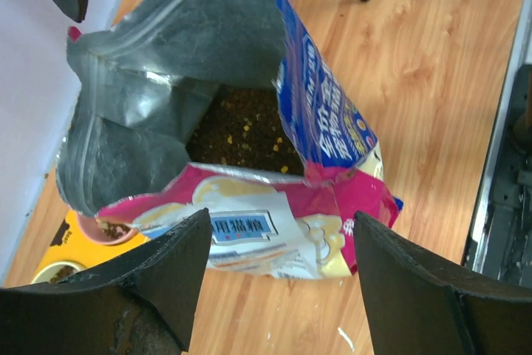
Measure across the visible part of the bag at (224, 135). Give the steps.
Real size ~ 26.2 cm
Endpoints: (70, 128), (377, 143)
Size in pixels = sqrt((377 - 70)**2 + (143 - 128)**2) = 307 px
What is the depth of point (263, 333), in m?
0.448
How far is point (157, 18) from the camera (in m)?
0.211
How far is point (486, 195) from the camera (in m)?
0.418
